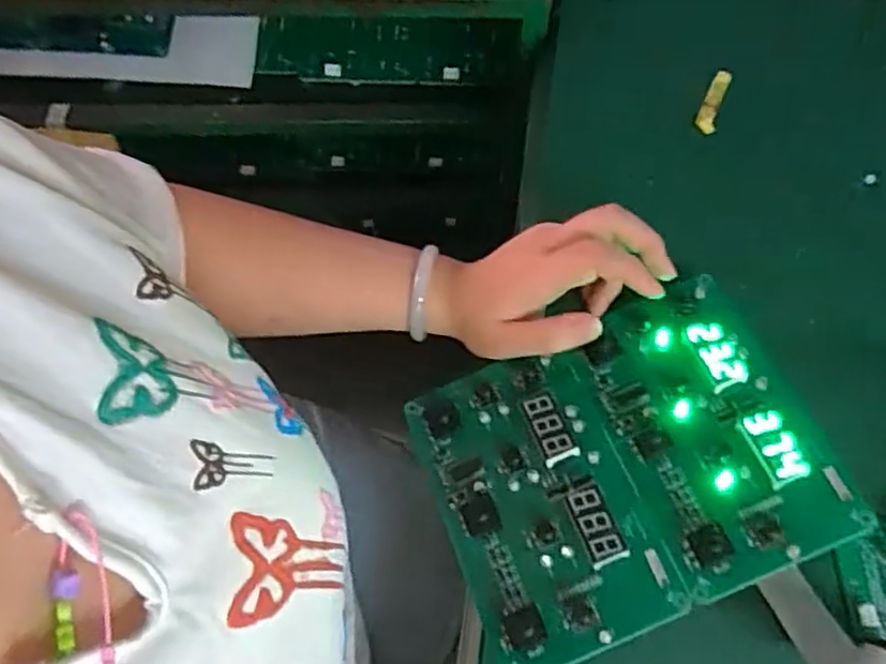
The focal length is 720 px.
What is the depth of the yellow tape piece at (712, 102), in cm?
50.7
